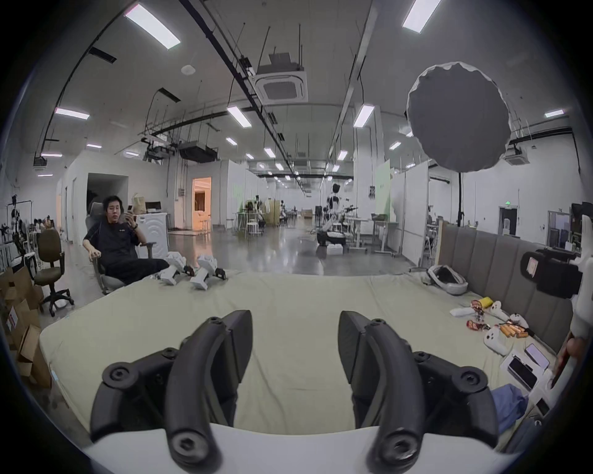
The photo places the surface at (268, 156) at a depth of 7.4 metres.
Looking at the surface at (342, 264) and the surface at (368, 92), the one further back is the surface at (368, 92).
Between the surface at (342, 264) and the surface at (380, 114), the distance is 6.1 metres.
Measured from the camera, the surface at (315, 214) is 7.1 metres away.
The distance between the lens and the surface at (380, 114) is 5.1 metres.
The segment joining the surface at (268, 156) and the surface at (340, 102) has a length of 3.9 metres.
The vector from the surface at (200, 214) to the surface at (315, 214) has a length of 4.9 metres.
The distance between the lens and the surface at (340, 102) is 4.9 metres.
